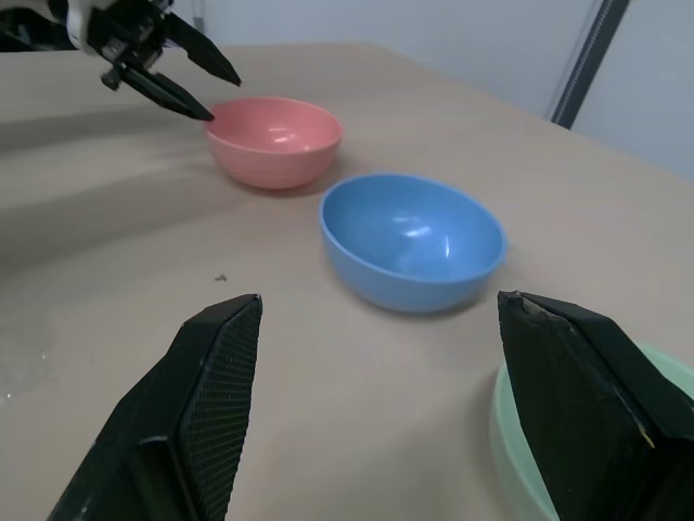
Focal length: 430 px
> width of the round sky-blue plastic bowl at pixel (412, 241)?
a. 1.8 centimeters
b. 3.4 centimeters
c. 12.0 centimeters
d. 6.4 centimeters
c
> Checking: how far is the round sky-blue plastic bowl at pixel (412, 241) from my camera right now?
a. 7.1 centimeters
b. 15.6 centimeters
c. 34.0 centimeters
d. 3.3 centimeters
c
